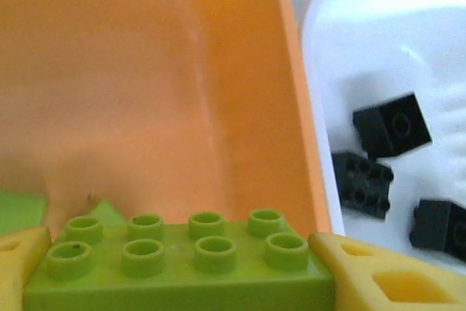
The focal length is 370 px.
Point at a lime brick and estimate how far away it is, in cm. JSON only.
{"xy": [212, 278], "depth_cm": 7.6}
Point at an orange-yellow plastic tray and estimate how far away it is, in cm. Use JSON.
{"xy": [90, 42], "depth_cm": 18.7}
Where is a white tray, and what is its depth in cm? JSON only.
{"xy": [388, 31], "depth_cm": 23.4}
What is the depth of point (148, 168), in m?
0.185
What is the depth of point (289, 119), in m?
0.149
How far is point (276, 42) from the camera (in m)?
0.153
